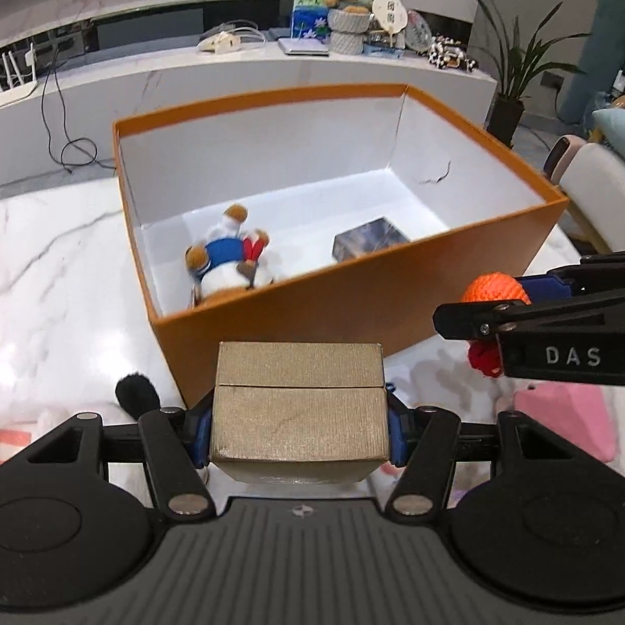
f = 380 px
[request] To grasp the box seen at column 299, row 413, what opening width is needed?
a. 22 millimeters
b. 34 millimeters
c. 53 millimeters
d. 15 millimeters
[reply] c. 53 millimeters
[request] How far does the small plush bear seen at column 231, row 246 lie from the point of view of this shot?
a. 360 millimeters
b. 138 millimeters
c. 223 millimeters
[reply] c. 223 millimeters
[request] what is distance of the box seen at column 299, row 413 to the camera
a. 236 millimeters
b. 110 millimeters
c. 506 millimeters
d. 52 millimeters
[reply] b. 110 millimeters
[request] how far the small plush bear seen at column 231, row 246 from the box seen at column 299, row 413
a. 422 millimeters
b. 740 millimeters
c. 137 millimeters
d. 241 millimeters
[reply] c. 137 millimeters
